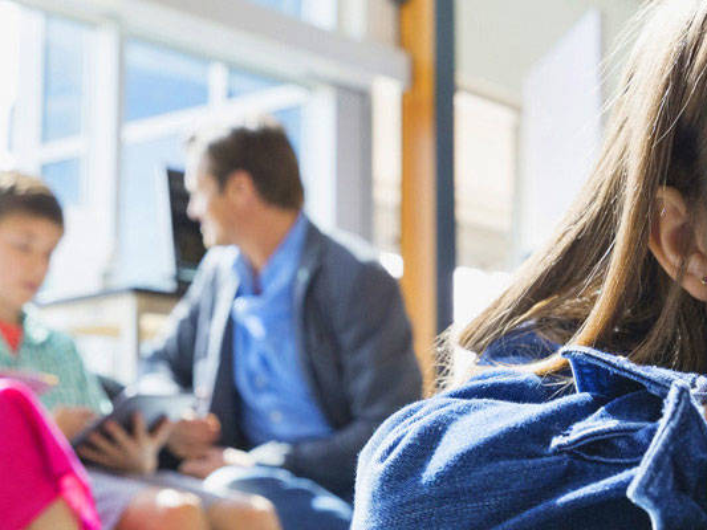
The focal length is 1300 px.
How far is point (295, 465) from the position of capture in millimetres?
2535

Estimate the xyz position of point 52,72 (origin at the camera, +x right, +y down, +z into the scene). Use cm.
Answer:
(-102, -65, 435)

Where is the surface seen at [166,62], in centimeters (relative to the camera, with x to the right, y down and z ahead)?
(-69, -74, 476)

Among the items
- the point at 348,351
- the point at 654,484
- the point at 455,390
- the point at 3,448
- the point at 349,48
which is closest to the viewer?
the point at 654,484

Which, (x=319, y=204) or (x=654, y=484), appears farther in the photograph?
(x=319, y=204)

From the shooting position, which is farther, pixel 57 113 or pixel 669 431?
pixel 57 113

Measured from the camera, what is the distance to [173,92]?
4.83 meters

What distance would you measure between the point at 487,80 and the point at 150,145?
1.52m

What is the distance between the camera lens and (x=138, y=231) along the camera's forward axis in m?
4.65

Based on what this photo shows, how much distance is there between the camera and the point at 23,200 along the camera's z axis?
2.73m

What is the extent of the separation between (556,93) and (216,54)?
125 centimetres

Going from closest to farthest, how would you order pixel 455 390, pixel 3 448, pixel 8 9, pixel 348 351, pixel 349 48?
1. pixel 455 390
2. pixel 3 448
3. pixel 348 351
4. pixel 8 9
5. pixel 349 48

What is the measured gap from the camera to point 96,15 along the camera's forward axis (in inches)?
171

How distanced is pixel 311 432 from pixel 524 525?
213cm

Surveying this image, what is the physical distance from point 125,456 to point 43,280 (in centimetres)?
49

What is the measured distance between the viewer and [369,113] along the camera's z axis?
5441mm

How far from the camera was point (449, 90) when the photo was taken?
525 cm

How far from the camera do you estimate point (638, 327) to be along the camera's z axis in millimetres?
773

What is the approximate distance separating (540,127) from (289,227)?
7.42 ft

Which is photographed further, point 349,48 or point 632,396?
point 349,48

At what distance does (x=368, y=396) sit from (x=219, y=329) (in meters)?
0.38

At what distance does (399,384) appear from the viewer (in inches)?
102

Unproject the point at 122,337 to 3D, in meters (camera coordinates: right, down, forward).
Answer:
(-0.69, 0.22, 3.88)
